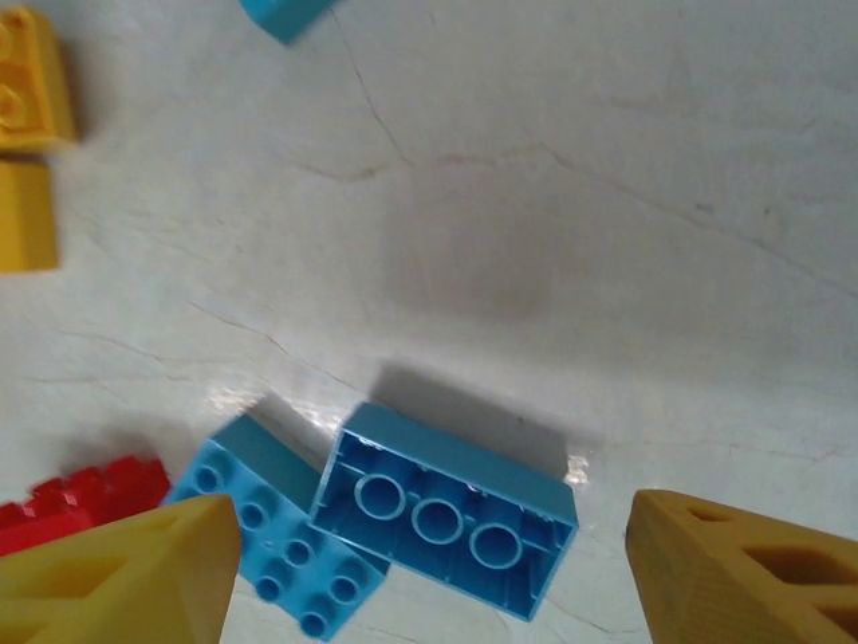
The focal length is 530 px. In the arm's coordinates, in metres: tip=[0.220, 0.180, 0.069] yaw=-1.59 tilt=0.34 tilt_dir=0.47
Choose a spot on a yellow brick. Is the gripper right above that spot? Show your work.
Yellow brick: pixel (28, 240)
Where the gripper would land: (463, 413)
Gap right in the image ~ -0.128 m
Gap up in the image ~ 0.052 m
Image right, in the arm's axes = (cos(yaw), sin(yaw)) = (cos(-1.59), sin(-1.59)) = (-0.019, -1.000)
Image up, in the arm's axes = (-sin(yaw), cos(yaw)) = (1.000, -0.019)
Move = gap right * image right + gap up * image up = -0.128 * (-0.019, -1.000) + 0.052 * (1.000, -0.019) = (0.054, 0.127) m
Goal = tip + move = (0.220, 0.180) + (0.054, 0.127) = (0.274, 0.307) m
Distance to move = sqrt(0.054**2 + 0.127**2) = 0.138 m
Lined up (within 0.02 m)? 0.138 >= 0.02, so no
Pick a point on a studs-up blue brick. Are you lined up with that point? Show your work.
Studs-up blue brick: pixel (299, 569)
Where the gripper would land: (463, 413)
Gap right in the image ~ -0.045 m
Gap up in the image ~ -0.042 m
Image right, in the arm's axes = (cos(yaw), sin(yaw)) = (cos(-1.59), sin(-1.59)) = (-0.019, -1.000)
Image up, in the arm's axes = (-sin(yaw), cos(yaw)) = (1.000, -0.019)
Move = gap right * image right + gap up * image up = -0.045 * (-0.019, -1.000) + (-0.042) * (1.000, -0.019) = (-0.041, 0.046) m
Goal = tip + move = (0.220, 0.180) + (-0.041, 0.046) = (0.179, 0.226) m
Distance to move = sqrt((-0.041)**2 + 0.046**2) = 0.062 m
Lined up (within 0.02 m)? 0.062 >= 0.02, so no
